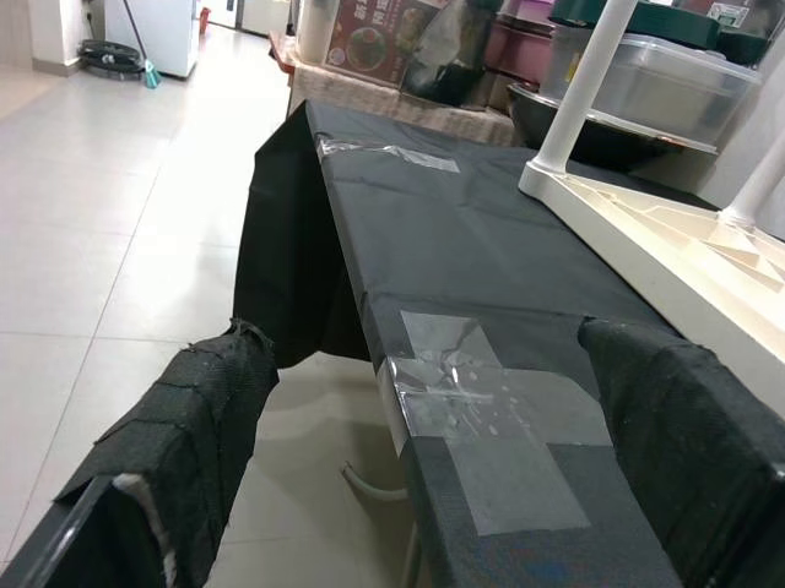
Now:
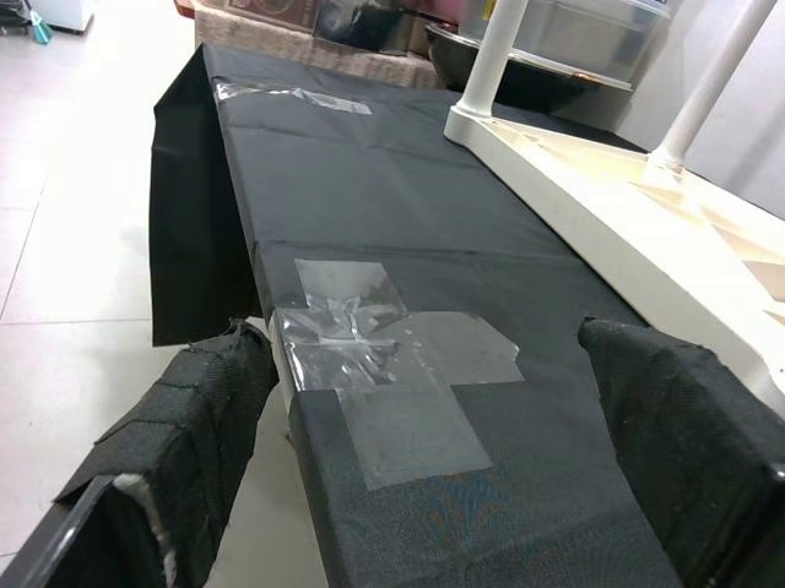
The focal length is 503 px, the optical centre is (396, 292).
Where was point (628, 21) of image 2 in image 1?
[716, 87]
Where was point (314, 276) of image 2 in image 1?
[418, 328]
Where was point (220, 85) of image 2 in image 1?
[323, 140]
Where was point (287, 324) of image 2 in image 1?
[397, 372]
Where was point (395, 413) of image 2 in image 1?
[498, 465]
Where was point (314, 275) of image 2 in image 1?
[418, 327]
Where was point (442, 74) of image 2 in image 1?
[520, 130]
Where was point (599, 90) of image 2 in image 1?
[682, 152]
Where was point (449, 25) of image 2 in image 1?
[530, 84]
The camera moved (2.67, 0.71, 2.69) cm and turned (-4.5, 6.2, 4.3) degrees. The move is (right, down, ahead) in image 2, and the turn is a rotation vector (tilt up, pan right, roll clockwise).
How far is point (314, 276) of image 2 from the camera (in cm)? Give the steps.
Same point in image 1: (418, 328)
Lens distortion: small
Corrected for the turn = (418, 328) rotated by (4.5, -6.2, -4.3) degrees = (365, 289)
Shift in x = 365 − 314 = 51 px
Pixels from centre = 365 − 396 = -31 px
Depth = (focal length × move right − pixels from centre × move ahead) ÷ shift = (503 × 2.67 − (-31) × 2.69) ÷ 51 = (1343.01 − (-83.39)) ÷ 51 = 1426.4 ÷ 51 = 28.0 cm
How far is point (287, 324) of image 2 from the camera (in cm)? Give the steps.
Same point in image 1: (397, 372)
Lens distortion: small
Corrected for the turn = (397, 372) rotated by (4.5, -6.2, -4.3) degrees = (347, 334)
Shift in x = 347 − 287 = 60 px
Pixels from centre = 347 − 396 = -49 px
Depth = (focal length × move right − pixels from centre × move ahead) ÷ shift = (503 × 2.67 − (-49) × 2.69) ÷ 60 = (1343.01 − (-131.81)) ÷ 60 = 1474.82 ÷ 60 = 24.6 cm
